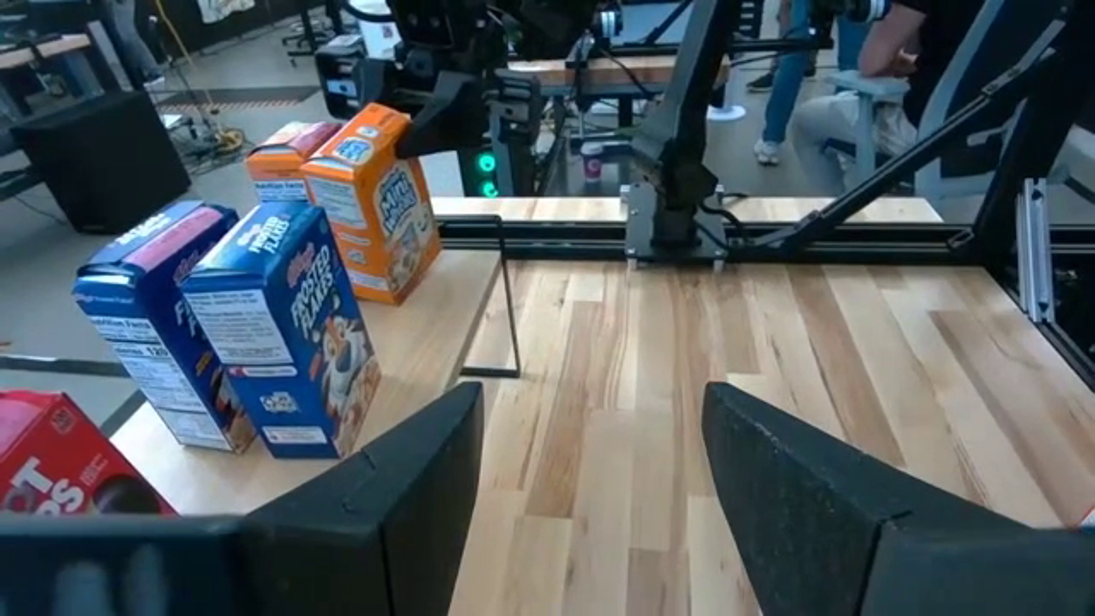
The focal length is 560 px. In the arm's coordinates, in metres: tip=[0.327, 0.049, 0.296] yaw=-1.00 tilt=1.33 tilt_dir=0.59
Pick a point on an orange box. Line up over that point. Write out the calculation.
Orange box: at (366, 185)
Spot straight below the gripper: below the picture
Error right in the picture: about -0.136 m
Error up in the picture: about 0.268 m
Picture right, in the arm's axes = (cos(yaw), sin(yaw)) = (cos(-1.00), sin(-1.00)) = (0.540, -0.841)
Picture up, in the arm's axes = (-sin(yaw), cos(yaw)) = (0.841, 0.540)
Move = error right * picture right + error up * picture up = -0.136 * (0.540, -0.841) + 0.268 * (0.841, 0.540) = (0.152, 0.259) m
Goal = tip + move = (0.327, 0.049) + (0.152, 0.259) = (0.479, 0.308) m
Length of the move = sqrt(0.152^2 + 0.259^2) = 0.300 m
Already lined up (within 0.02 m)? 0.300 >= 0.02, so no
